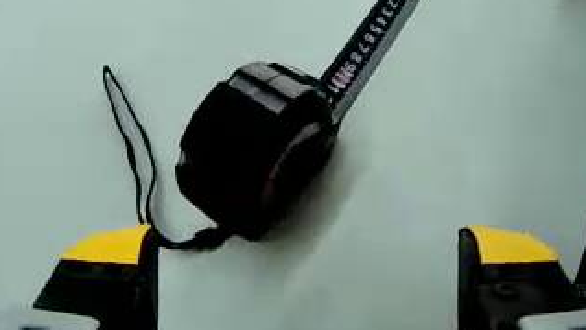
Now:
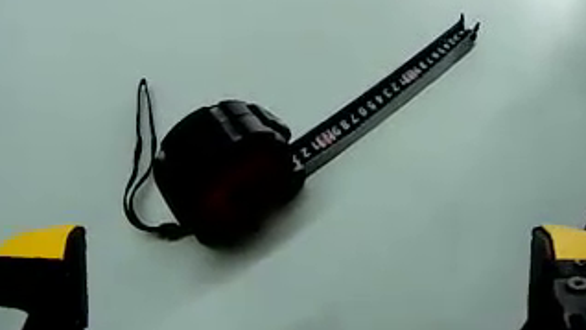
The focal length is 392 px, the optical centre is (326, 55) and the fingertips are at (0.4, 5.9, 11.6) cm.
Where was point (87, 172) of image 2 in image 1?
[80, 188]
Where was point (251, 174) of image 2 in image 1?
[299, 143]
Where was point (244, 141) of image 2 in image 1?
[288, 108]
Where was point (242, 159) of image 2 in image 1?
[290, 130]
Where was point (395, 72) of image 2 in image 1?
out of view
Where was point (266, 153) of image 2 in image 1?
[311, 116]
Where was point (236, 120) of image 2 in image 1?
[269, 88]
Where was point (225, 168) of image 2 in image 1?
[276, 145]
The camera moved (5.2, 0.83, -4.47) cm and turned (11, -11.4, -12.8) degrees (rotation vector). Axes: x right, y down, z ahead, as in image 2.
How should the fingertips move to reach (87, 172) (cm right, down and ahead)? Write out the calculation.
Match in image 1: (80, 188)
Lens distortion: too large to triangulate
Depth by eye ≈ 26.9 cm
Right of the camera ≈ -19.7 cm
Down from the camera ≈ 9.6 cm
Offset = (right, down, depth) − fingertips = (-19.7, 9.6, 26.9) − (0.4, 5.9, 11.6) = (-20.1, 3.7, 15.3) cm
Would closing now pinch that exact spot? no
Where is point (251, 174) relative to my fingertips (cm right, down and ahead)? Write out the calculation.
Match in image 1: (299, 143)
Lens distortion: small
Corrected for the turn = (299, 143) rotated by (-11, 11.4, 12.8) degrees = (349, 226)
Parallax in x = 349 − 251 = 98 px
Pixels from centre = 349 − 326 = 23 px
Depth = (focal length × move right − pixels from centre × move ahead) / parallax = (392 × 5.2 − 23 × (-4.47)) / 98 = (2038.4 − (-102.81)) / 98 = 2141.21 / 98 = 21.8 cm
Right of the camera ≈ -4.4 cm
Down from the camera ≈ 6.9 cm
Offset = (right, down, depth) − fingertips = (-4.4, 6.9, 21.8) − (0.4, 5.9, 11.6) = (-4.8, 1.0, 10.2) cm
Would closing now pinch that exact spot? no
